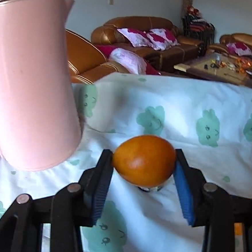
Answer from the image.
For the smooth orange fruit seen at (145, 163) versus the pink kettle seen at (23, 85), the deeper object is the pink kettle.
The smooth orange fruit seen at (145, 163) measures 3.7 centimeters across.
The distance from the pink kettle seen at (23, 85) to the smooth orange fruit seen at (145, 163) is 14.2 centimeters.
